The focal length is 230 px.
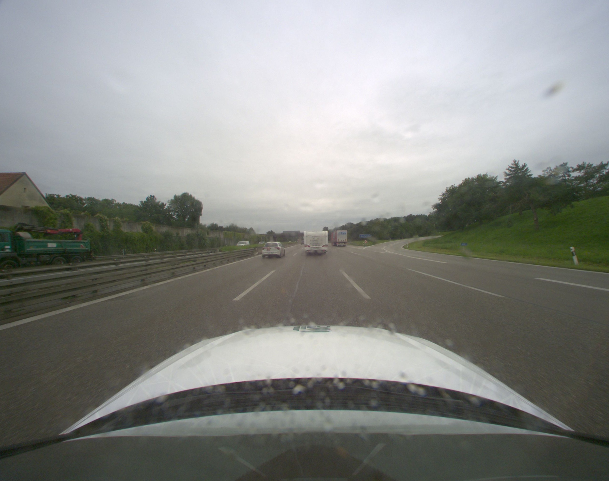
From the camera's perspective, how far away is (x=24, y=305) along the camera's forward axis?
17.3 ft

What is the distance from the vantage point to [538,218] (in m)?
27.0

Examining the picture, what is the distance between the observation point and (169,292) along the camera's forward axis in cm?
692

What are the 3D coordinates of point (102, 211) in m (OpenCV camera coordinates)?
(-70.52, -9.30, 77.79)

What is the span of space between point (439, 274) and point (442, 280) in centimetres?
152

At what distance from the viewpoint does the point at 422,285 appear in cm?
747

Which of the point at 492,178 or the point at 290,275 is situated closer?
the point at 290,275

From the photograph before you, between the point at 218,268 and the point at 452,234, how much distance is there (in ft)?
178

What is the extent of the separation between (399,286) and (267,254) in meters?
12.9

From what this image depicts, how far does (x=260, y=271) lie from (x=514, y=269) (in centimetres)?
1257

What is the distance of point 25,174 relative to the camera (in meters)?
30.1

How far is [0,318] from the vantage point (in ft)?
15.7

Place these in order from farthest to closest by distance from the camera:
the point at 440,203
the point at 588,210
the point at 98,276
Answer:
the point at 440,203 → the point at 588,210 → the point at 98,276

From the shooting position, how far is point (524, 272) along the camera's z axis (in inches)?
391

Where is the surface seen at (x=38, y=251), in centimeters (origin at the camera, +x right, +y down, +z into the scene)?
(-2143, 94, 1806)

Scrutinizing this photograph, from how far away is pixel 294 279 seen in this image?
8960mm

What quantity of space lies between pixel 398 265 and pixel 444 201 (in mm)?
56940

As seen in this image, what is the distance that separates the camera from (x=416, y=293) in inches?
249

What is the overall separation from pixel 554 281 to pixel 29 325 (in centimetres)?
1434

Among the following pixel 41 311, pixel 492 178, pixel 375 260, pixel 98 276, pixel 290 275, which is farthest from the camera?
pixel 492 178

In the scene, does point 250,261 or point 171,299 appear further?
point 250,261

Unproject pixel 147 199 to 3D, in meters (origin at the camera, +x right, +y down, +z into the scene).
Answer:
(-47.60, -11.67, 67.15)

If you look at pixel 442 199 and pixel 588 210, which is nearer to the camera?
pixel 588 210
